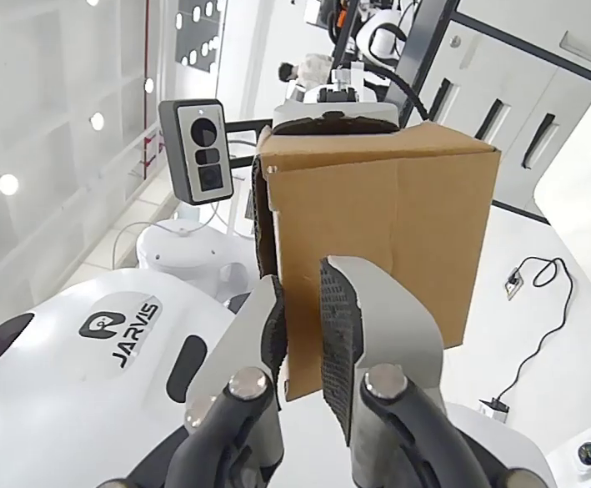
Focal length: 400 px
The straight-line distance between pixel <535, 264> and the carton near <395, 219> is 196 cm.
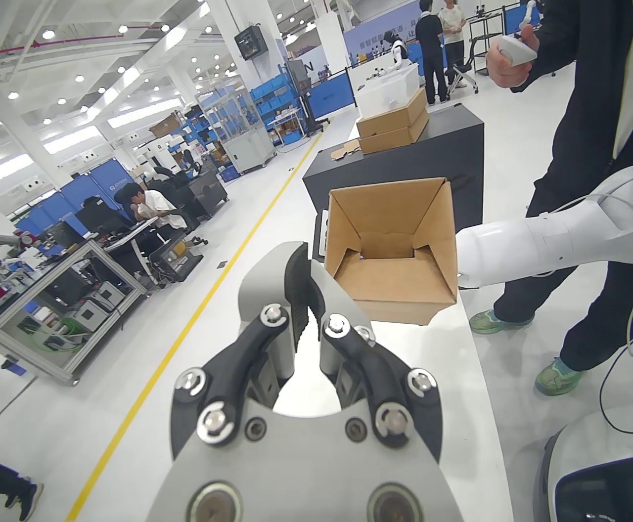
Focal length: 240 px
The straight-line distance between pixel <157, 163> and the black stand near <395, 162> is 425 cm.
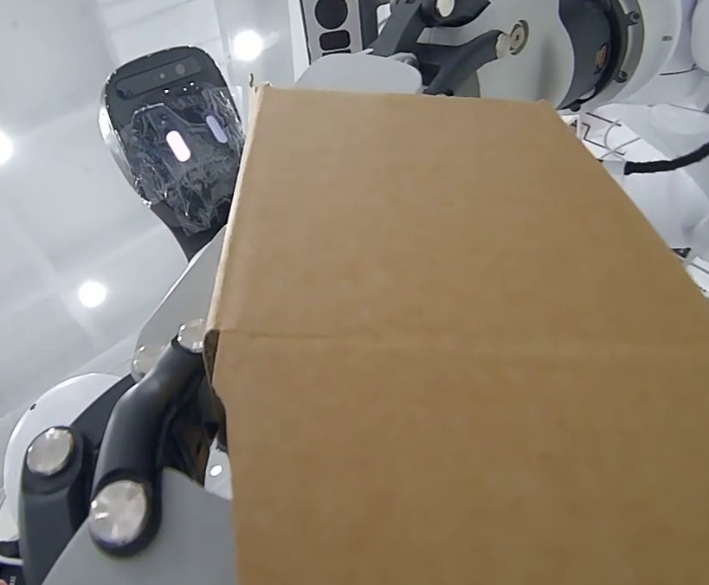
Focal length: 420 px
The straight-line distance between pixel <189, 125> and pixel <161, 3> is 382 cm.
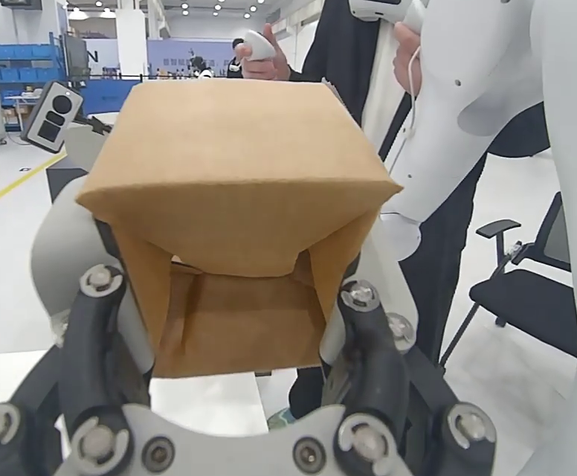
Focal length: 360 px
The straight-line distance between the black chair near <526, 291> and the carton near <228, 167> is 169 cm.
